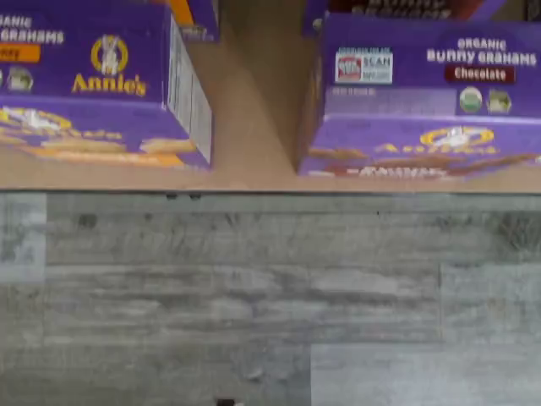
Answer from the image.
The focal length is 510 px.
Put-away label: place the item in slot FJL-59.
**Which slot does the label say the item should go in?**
The item should go in slot FJL-59.

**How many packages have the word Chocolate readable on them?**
One package has the word Chocolate readable on it.

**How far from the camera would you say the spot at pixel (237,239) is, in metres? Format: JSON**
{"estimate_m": 0.489}

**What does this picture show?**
Purple Annie's Organic Bunny Grahams boxes sit on a tan surface above a grey wood-look floor.

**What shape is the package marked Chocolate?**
A rectangular box

